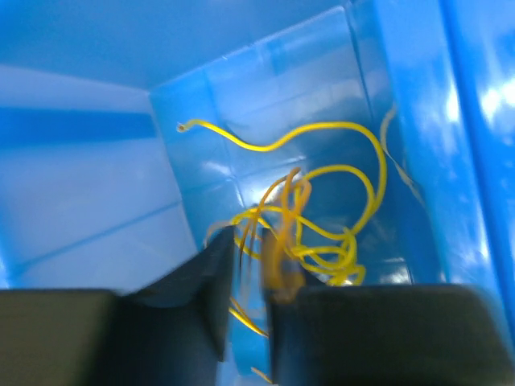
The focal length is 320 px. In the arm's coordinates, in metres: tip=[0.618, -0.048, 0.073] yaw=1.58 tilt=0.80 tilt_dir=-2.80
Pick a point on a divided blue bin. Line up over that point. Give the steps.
Divided blue bin: at (111, 196)
Going straight down, the gripper lands at: (270, 216)
Error right in the image ≈ -0.065 m
Error up in the image ≈ 0.017 m
Image right, in the arm's axes = (cos(yaw), sin(yaw)) = (cos(1.58), sin(1.58)) = (-0.009, 1.000)
Image up, in the arm's axes = (-sin(yaw), cos(yaw)) = (-1.000, -0.009)
Move = error right · image right + error up · image up = -0.065 · (-0.009, 1.000) + 0.017 · (-1.000, -0.009) = (-0.016, -0.065) m
Target = tip + move = (0.618, -0.048) + (-0.016, -0.065) = (0.602, -0.113) m
Distance to move = √((-0.016)² + (-0.065)²) = 0.067 m
Lined up already (within 0.02 m)? 0.067 ≥ 0.02, so no
